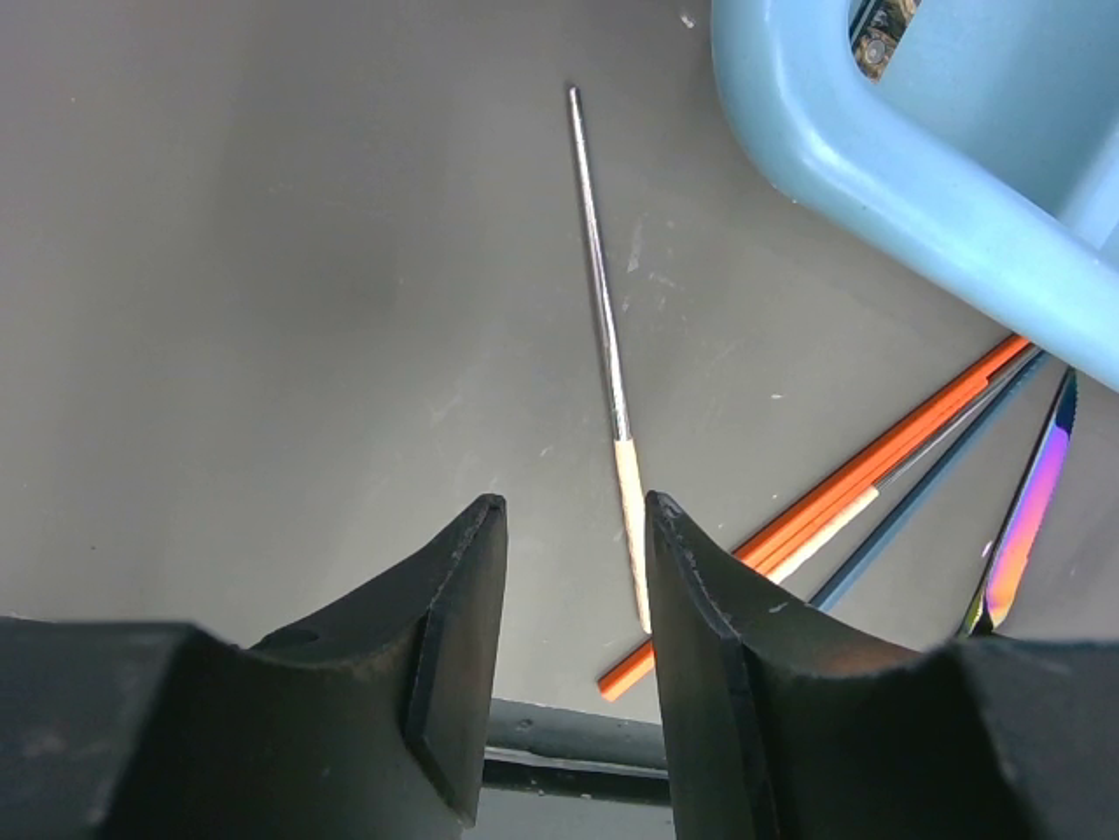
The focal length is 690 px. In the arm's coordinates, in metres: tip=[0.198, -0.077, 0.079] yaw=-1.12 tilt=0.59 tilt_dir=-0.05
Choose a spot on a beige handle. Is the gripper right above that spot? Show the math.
Beige handle: pixel (623, 447)
Where the gripper would land: (506, 409)
Error right in the picture ≈ 0.038 m
Error up in the picture ≈ -0.017 m
Picture right, in the arm's axes = (cos(yaw), sin(yaw)) = (cos(-1.12), sin(-1.12)) = (0.436, -0.900)
Picture up, in the arm's axes = (-sin(yaw), cos(yaw)) = (0.900, 0.436)
Move = error right × picture right + error up × picture up = 0.038 × (0.436, -0.900) + (-0.017) × (0.900, 0.436) = (0.001, -0.042) m
Goal = tip + move = (0.198, -0.077) + (0.001, -0.042) = (0.199, -0.119) m
Length of the move = √(0.001² + (-0.042)²) = 0.042 m
Lined up (within 0.02 m)? 0.042 ≥ 0.02, so no
